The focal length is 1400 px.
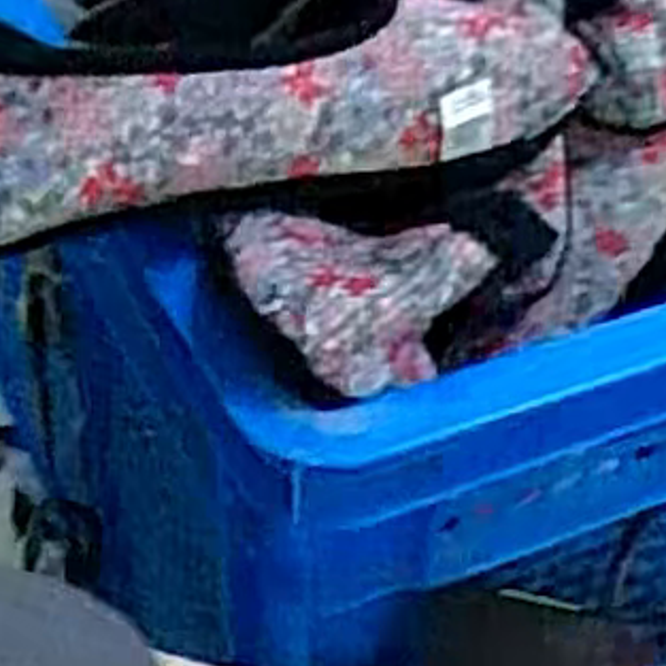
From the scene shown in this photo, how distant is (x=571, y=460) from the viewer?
19.35 inches

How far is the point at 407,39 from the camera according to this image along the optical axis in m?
0.483

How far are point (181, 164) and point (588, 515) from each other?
20.5cm

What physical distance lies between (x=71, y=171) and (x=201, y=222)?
4.7 cm

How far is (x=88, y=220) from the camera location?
45.8cm

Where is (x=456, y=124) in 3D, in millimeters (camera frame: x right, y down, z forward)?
(42, -72, 488)

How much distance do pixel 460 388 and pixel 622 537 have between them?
0.154 m

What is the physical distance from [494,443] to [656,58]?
21.4cm

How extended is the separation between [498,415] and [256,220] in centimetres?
11.0

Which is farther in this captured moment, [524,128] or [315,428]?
[524,128]

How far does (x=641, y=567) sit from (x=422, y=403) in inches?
7.77

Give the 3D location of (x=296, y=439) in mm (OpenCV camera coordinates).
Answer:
(-11, 33, 432)

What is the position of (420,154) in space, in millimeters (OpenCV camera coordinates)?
(30, -63, 495)

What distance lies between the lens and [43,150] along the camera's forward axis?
1.463 feet

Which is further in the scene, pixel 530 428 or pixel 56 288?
pixel 56 288

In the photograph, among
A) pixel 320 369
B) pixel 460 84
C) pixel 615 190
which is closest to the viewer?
pixel 320 369

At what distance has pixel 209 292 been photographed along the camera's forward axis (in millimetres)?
483

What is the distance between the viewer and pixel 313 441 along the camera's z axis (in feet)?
1.416

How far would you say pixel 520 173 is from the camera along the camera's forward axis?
0.526 m

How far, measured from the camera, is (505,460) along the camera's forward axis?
0.468m

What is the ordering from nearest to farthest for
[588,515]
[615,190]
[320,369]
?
[320,369], [588,515], [615,190]

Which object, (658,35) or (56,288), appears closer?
(658,35)

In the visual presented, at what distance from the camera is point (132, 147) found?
0.453 meters
